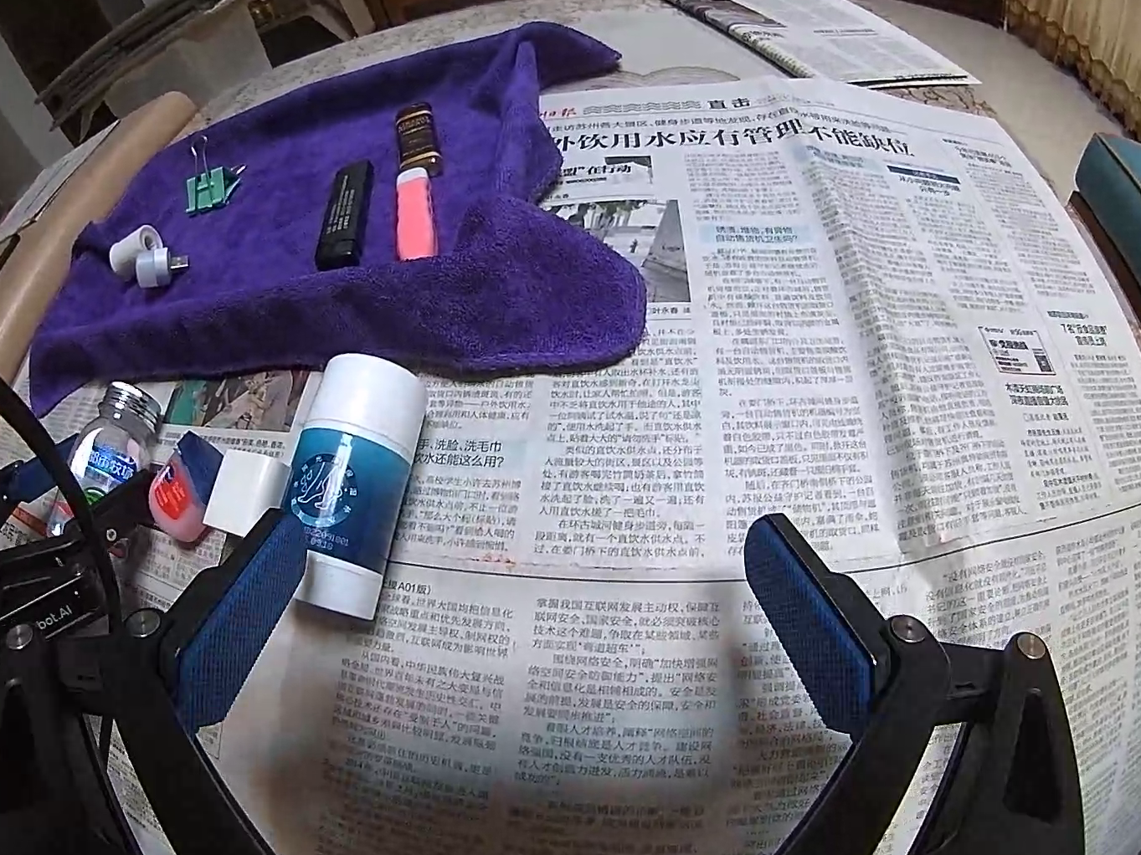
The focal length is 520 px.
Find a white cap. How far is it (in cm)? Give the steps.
Position in the image: (374, 398)
Opposite edges: (321, 384), (423, 419)
Apparent span = sqrt((423 - 321)^2 + (419 - 384)^2) = 108 px
Physical span ≈ 3.3 cm
Depth = focal length * physical span / apparent span = 520 * 3.3 / 108 = 15.9 cm
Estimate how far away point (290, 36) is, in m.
1.688
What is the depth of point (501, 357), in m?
0.174
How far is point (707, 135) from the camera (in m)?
0.233
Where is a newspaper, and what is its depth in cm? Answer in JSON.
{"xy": [886, 345], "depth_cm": 15.0}
